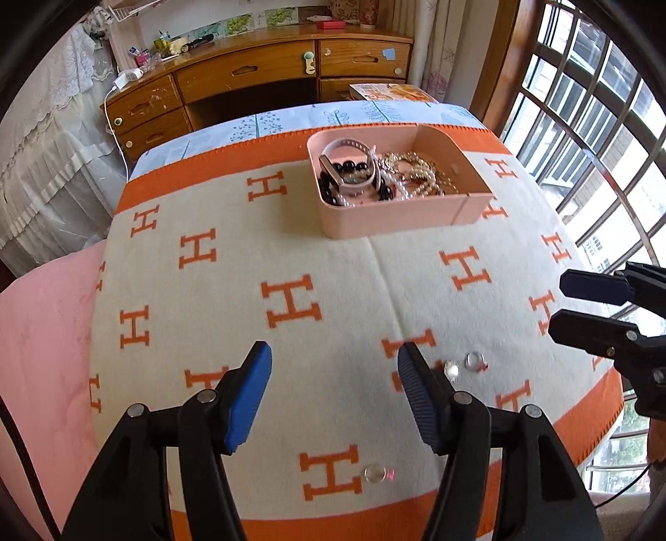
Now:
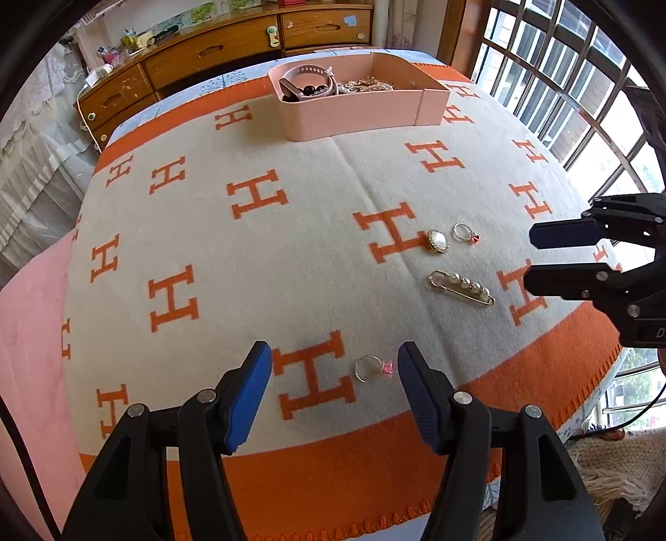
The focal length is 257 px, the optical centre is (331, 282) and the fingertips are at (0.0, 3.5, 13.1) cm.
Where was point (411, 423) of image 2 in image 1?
[404, 507]
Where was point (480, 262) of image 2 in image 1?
[483, 388]
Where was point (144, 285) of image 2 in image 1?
[179, 372]
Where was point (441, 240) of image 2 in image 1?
[454, 372]
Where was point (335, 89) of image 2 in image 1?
[377, 177]
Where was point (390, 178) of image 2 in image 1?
[419, 299]
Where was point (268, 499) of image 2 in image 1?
out of view
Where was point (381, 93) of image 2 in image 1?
[424, 198]
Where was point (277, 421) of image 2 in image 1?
[300, 500]
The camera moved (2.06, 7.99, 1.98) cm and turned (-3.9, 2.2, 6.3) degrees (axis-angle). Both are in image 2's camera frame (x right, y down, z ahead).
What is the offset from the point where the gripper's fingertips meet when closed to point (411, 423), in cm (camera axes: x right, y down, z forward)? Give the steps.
In image 1: (404, 507)
Lens distortion: too large to triangulate
Depth by eye ≈ 13.4 cm
Right of the camera ≈ 4.8 cm
Down from the camera ≈ 8.6 cm
Offset = (right, down, depth) − fingertips = (4.8, 8.6, 13.4) − (0.0, 3.5, 13.1) = (4.8, 5.1, 0.3) cm
Is that point where the fingertips would close? no
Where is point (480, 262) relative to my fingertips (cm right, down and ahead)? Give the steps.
In image 1: (483, 388)
Lens distortion: too large to triangulate
Depth by eye ≈ 17.1 cm
Right of the camera ≈ 11.3 cm
Down from the camera ≈ -1.5 cm
Offset = (right, down, depth) − fingertips = (11.3, -1.5, 17.1) − (0.0, 3.5, 13.1) = (11.3, -5.0, 4.0) cm
Is that point where the fingertips would close? no
